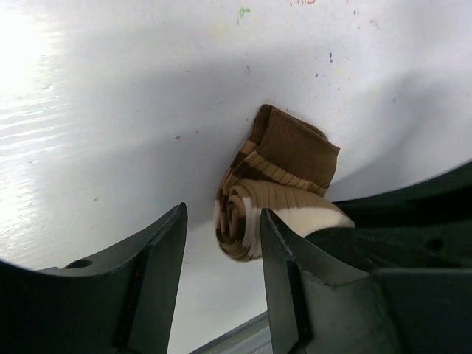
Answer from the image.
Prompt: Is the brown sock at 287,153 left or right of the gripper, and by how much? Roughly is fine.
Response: Something like 4 cm right.

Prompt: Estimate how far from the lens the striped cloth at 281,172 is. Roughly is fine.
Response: Looks like 18 cm.

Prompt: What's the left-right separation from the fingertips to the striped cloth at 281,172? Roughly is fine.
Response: Probably 3 cm right.

